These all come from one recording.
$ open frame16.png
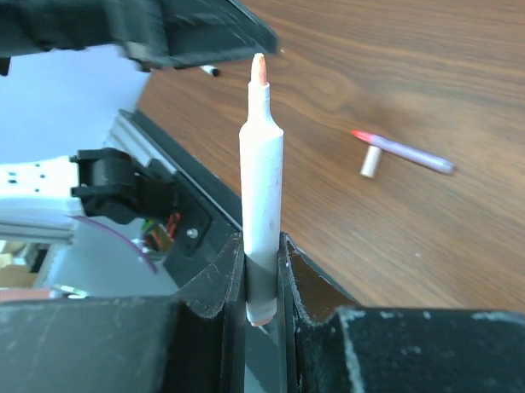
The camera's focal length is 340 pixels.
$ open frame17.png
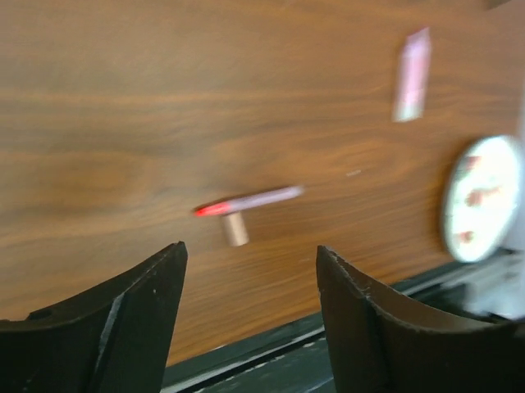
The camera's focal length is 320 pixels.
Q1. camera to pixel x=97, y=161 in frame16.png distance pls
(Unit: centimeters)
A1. around 42.3 centimetres

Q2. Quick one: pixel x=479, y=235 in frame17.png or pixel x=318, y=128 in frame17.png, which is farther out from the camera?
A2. pixel x=479, y=235 in frame17.png

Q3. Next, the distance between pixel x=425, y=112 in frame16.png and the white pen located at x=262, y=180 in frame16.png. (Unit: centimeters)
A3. around 27.4 centimetres

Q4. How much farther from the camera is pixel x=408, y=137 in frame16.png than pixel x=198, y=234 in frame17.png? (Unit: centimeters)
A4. 4.7 centimetres

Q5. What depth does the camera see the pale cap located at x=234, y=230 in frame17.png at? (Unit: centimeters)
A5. around 28.6 centimetres

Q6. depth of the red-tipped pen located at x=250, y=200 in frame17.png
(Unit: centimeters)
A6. around 28.7 centimetres

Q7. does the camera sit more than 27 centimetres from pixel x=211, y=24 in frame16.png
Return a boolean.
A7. false

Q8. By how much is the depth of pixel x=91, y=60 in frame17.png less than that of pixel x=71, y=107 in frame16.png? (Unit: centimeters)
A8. 43.6 centimetres

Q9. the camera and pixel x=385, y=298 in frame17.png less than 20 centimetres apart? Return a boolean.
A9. true

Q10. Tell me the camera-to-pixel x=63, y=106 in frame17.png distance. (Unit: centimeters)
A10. around 20.7 centimetres

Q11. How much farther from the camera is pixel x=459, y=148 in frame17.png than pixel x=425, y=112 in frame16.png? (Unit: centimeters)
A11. 15.9 centimetres

